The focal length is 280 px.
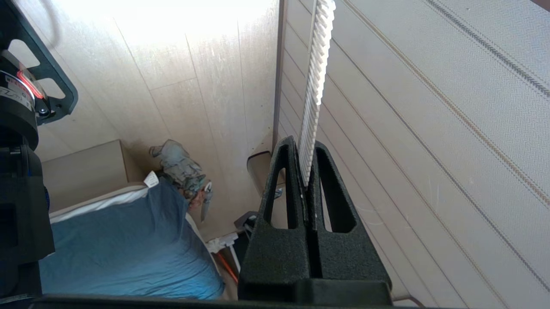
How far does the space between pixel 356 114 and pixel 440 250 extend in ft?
1.395

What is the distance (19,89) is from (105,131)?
97.1cm

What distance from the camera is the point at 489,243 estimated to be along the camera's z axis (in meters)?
0.557

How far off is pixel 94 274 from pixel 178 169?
0.667 m

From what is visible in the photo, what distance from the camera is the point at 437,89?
0.546 meters

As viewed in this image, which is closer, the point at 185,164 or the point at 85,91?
the point at 85,91

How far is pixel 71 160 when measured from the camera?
114.1 centimetres

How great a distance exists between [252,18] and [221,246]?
210.3 centimetres

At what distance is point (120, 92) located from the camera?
1045 mm

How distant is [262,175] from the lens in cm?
173.1

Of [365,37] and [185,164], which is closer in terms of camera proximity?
[365,37]

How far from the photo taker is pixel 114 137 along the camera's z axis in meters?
1.190

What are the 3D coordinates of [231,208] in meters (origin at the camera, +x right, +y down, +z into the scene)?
(-0.355, 0.412, 2.167)

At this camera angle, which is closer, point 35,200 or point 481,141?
point 35,200

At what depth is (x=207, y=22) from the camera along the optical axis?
979 millimetres

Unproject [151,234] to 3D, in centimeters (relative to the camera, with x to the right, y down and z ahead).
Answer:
(-44.3, 27.7, 97.4)

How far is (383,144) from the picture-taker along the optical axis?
2.512ft
